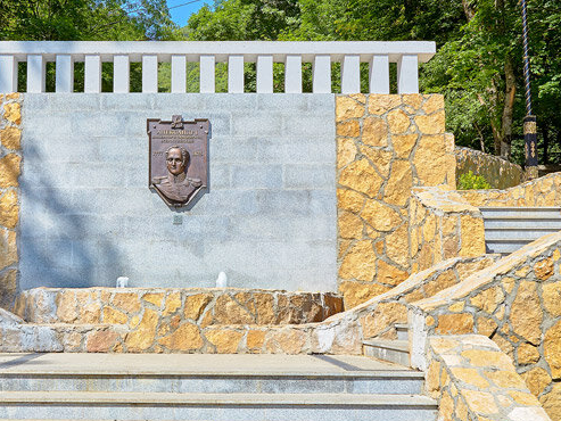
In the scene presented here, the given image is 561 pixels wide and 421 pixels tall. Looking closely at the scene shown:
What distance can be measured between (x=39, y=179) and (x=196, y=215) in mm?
2305

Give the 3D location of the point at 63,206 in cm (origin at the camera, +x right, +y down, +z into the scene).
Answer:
(-306, -6, 924)

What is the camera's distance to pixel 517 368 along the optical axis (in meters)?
5.70

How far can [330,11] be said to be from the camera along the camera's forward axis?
24.4 meters

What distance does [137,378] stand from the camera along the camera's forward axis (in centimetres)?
513

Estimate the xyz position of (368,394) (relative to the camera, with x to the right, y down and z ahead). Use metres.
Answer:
(0.64, 1.39, 5.28)

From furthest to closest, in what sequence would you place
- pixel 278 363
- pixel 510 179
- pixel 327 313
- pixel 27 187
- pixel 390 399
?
pixel 510 179
pixel 27 187
pixel 327 313
pixel 278 363
pixel 390 399

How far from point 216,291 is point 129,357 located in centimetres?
125

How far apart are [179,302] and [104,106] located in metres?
3.67

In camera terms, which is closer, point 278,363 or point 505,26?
point 278,363

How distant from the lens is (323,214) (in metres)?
9.76

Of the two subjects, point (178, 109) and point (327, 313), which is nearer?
point (327, 313)

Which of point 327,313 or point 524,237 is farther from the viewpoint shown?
point 524,237

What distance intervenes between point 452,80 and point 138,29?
16.5m

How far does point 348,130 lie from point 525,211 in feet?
8.85

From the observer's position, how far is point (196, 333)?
7.08 metres

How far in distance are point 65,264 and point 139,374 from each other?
4.49m

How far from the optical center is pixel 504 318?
570 centimetres

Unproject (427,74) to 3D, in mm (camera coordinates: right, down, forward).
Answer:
(3926, -3722, 19551)

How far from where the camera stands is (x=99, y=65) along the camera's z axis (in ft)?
31.8

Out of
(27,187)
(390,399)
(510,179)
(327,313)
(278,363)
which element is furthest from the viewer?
(510,179)

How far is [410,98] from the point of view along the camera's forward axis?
1023 cm

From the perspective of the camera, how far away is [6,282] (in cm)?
906
